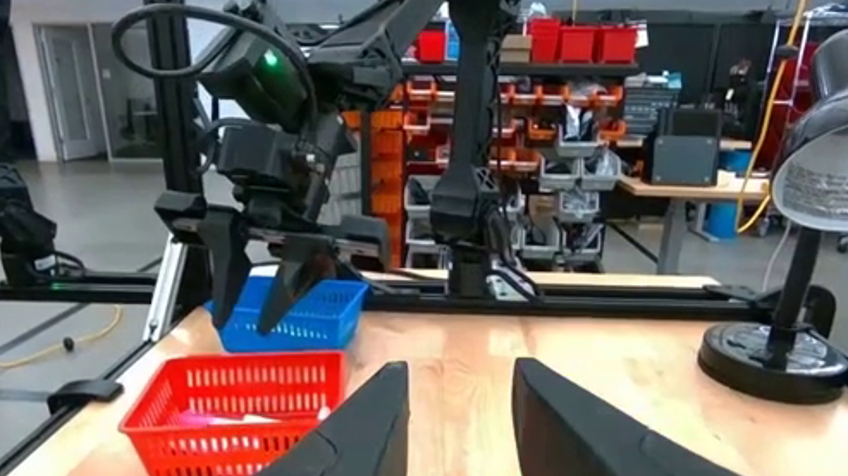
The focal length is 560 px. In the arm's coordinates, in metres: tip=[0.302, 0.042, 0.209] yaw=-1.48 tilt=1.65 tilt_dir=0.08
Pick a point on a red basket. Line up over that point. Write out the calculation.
Red basket: at (253, 402)
Where the gripper would land: below the picture
Gap right in the picture: about -0.140 m
Gap up in the picture: about 0.328 m
Picture right, in the arm's axes = (cos(yaw), sin(yaw)) = (cos(-1.48), sin(-1.48)) = (0.091, -0.996)
Picture up, in the arm's axes = (-sin(yaw), cos(yaw)) = (0.996, 0.091)
Move = gap right * picture right + gap up * picture up = -0.140 * (0.091, -0.996) + 0.328 * (0.996, 0.091) = (0.314, 0.169) m
Target = tip + move = (0.302, 0.042) + (0.314, 0.169) = (0.616, 0.211) m
Distance to move = sqrt(0.314^2 + 0.169^2) = 0.357 m
Already lined up (within 0.02 m)? 0.357 >= 0.02, so no
